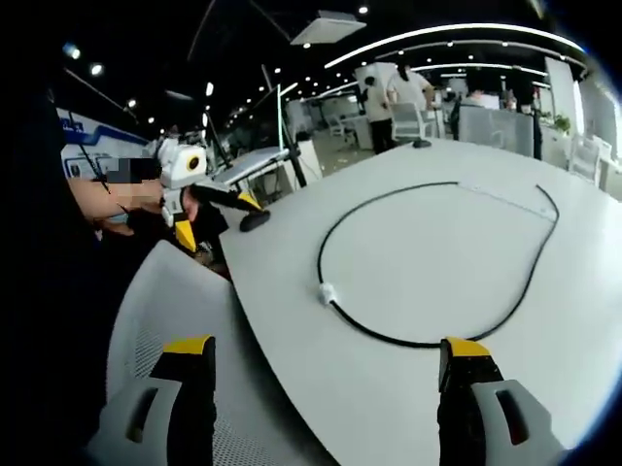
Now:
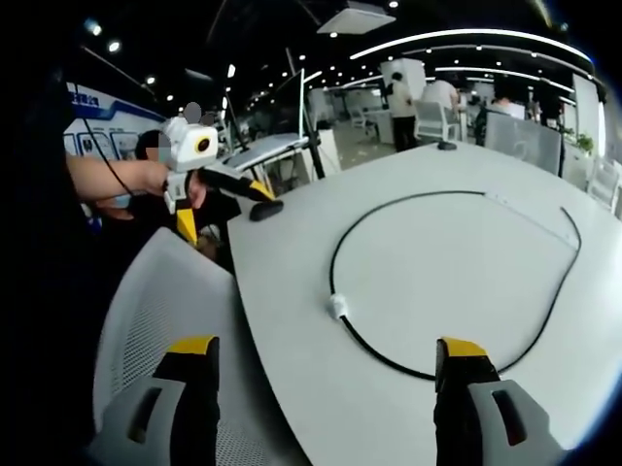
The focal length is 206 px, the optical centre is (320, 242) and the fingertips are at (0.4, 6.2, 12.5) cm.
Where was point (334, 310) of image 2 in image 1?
[324, 297]
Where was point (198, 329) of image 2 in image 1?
[202, 329]
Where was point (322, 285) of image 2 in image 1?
[311, 278]
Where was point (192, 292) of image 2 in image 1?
[194, 297]
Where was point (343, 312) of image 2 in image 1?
[332, 297]
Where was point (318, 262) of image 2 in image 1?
[306, 260]
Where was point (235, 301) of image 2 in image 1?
[234, 303]
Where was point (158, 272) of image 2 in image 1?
[161, 281]
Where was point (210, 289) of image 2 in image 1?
[210, 295]
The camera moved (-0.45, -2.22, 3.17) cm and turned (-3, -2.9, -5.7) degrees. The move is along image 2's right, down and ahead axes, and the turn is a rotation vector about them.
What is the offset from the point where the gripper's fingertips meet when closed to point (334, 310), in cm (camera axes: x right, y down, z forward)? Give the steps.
Same point in image 1: (324, 297)
Lens distortion: small
With the camera's turn undone = (324, 297) rotated by (3, 2.9, 5.7) degrees = (329, 286)
Shift in y = 286 − 310 = -24 px
Pixels from centre = 286 − 242 = 44 px
Depth = (focal length × move down − pixels from centre × move ahead) ÷ shift = (206 × (-2.22) − 44 × 3.17) ÷ (-24) = (-457.32 − 139.48) ÷ (-24) = -596.8 ÷ (-24) = 24.9 cm
Right of the camera ≈ 1.8 cm
Down from the camera ≈ 8.5 cm
Offset = (right, down, depth) − fingertips = (1.8, 8.5, 24.9) − (0.4, 6.2, 12.5) = (1.4, 2.3, 12.4) cm
Between the fingers? no
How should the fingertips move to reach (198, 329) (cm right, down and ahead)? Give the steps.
Same point in image 1: (202, 329)
Lens distortion: too large to triangulate
Estimated depth ≈ 22.9 cm
Right of the camera ≈ -16.7 cm
Down from the camera ≈ 12.0 cm
Offset = (right, down, depth) − fingertips = (-16.7, 12.0, 22.9) − (0.4, 6.2, 12.5) = (-17.1, 5.8, 10.4) cm
Between the fingers? no
